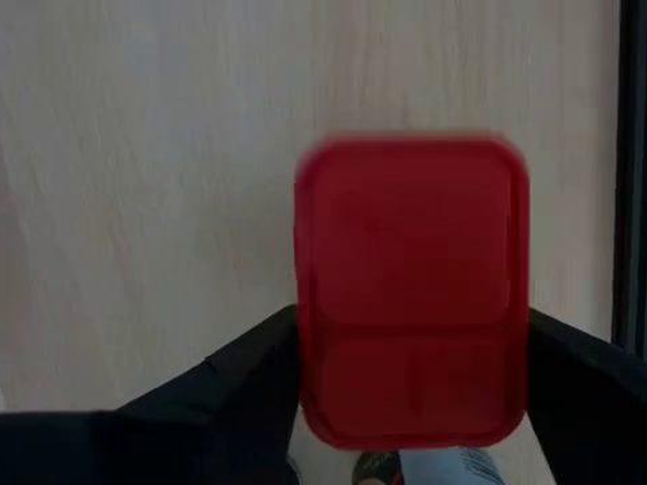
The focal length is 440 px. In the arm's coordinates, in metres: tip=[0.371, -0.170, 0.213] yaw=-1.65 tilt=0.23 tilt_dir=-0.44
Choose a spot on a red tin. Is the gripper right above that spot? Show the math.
Red tin: pixel (321, 324)
Going straight down, the gripper lands at: (407, 318)
Offset right in the picture ~ -0.022 m
Offset up in the picture ~ 0.006 m
Picture right, in the arm's axes = (cos(yaw), sin(yaw)) = (cos(-1.65), sin(-1.65)) = (-0.079, -0.997)
Picture up, in the arm's axes = (-sin(yaw), cos(yaw)) = (0.997, -0.079)
Move = offset right * picture right + offset up * picture up = -0.022 * (-0.079, -0.997) + 0.006 * (0.997, -0.079) = (0.008, 0.021) m
Target = tip + move = (0.371, -0.170) + (0.008, 0.021) = (0.379, -0.149) m
Distance to move = sqrt(0.008**2 + 0.021**2) = 0.022 m
Lined up (within 0.02 m)? 0.022 >= 0.02, so no
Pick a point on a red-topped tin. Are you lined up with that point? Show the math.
Red-topped tin: pixel (411, 291)
Going straight down, the gripper lands at: (407, 318)
Offset right in the picture ~ -0.003 m
Offset up in the picture ~ 0.013 m
Picture right, in the arm's axes = (cos(yaw), sin(yaw)) = (cos(-1.65), sin(-1.65)) = (-0.079, -0.997)
Picture up, in the arm's axes = (-sin(yaw), cos(yaw)) = (0.997, -0.079)
Move = offset right * picture right + offset up * picture up = -0.003 * (-0.079, -0.997) + 0.013 * (0.997, -0.079) = (0.013, 0.002) m
Target = tip + move = (0.371, -0.170) + (0.013, 0.002) = (0.384, -0.168) m
Distance to move = sqrt(0.013**2 + 0.002**2) = 0.013 m
Lined up (within 0.02 m)? 0.013 < 0.02, so yes
